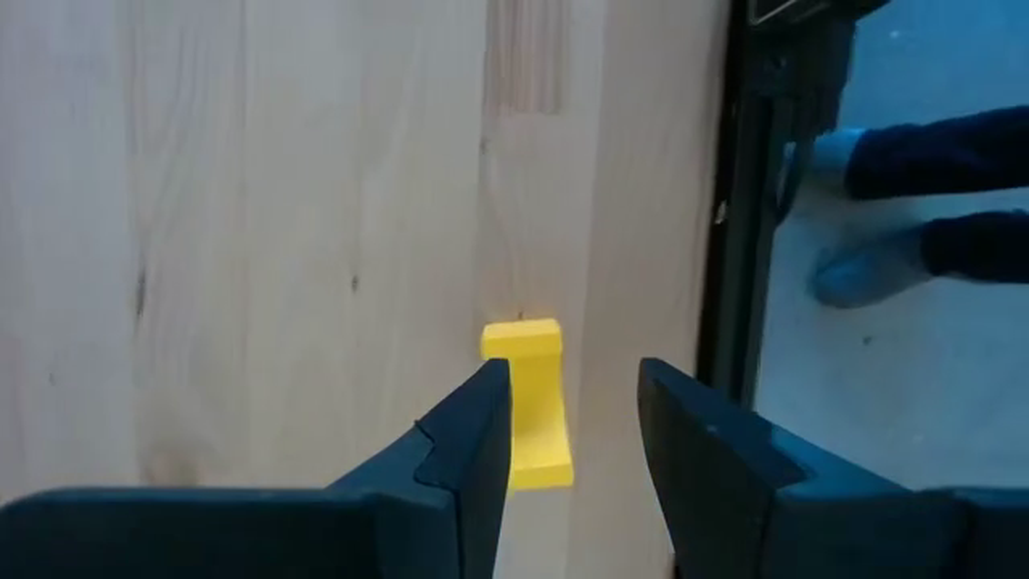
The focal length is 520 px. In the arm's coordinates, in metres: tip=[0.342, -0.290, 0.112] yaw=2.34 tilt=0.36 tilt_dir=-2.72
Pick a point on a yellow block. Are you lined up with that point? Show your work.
Yellow block: at (531, 362)
Spot straight below the gripper: (516, 341)
Gap right in the picture ≈ 0.007 m
Gap up in the picture ≈ -0.010 m
Picture right, in the arm's axes = (cos(yaw), sin(yaw)) = (cos(2.34), sin(2.34)) = (-0.696, 0.718)
Picture up, in the arm's axes = (-sin(yaw), cos(yaw)) = (-0.718, -0.696)
Move = gap right × picture right + gap up × picture up = 0.007 × (-0.696, 0.718) + (-0.010) × (-0.718, -0.696) = (0.002, 0.012) m
Goal = tip + move = (0.342, -0.290) + (0.002, 0.012) = (0.344, -0.278) m
Length of the move = √(0.002² + 0.012²) = 0.012 m
Lined up (within 0.02 m)? 0.012 < 0.02, so yes
